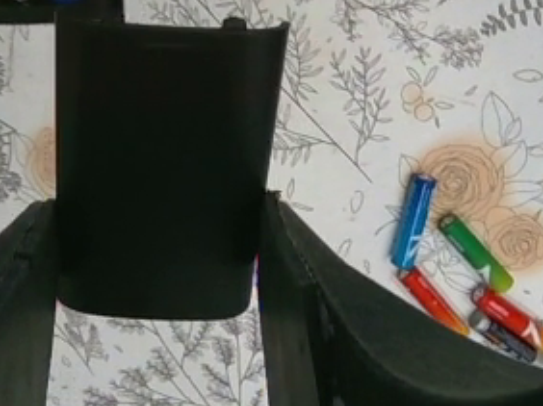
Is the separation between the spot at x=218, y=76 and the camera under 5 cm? No
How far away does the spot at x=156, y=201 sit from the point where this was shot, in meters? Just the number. 0.139
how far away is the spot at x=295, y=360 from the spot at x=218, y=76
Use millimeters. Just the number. 47
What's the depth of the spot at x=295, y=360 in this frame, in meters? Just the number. 0.115
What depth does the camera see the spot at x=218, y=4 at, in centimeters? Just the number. 31.3
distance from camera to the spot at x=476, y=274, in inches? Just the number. 14.6
